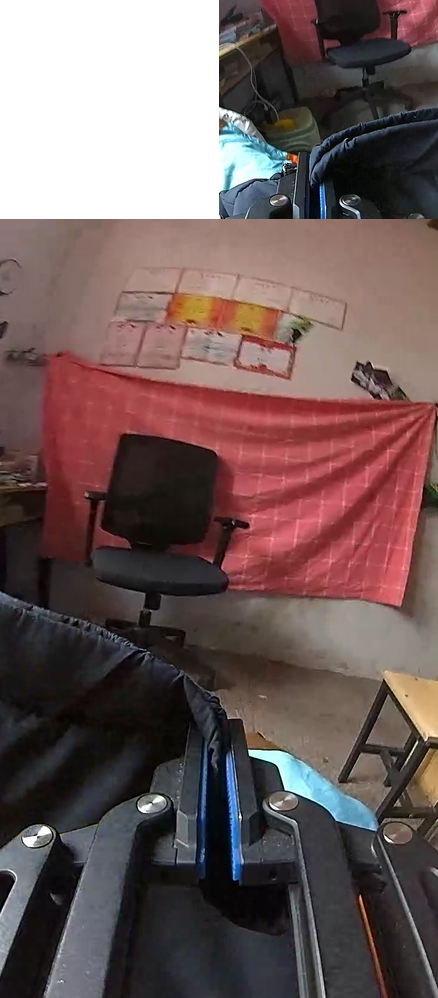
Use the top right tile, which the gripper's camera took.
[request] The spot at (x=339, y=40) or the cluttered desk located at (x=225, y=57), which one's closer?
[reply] the cluttered desk located at (x=225, y=57)
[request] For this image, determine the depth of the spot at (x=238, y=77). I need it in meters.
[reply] 0.88 meters
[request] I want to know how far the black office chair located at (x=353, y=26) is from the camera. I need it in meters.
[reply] 1.40 meters
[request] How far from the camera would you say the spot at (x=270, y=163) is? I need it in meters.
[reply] 0.43 meters
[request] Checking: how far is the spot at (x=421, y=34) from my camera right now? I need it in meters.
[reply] 1.55 meters
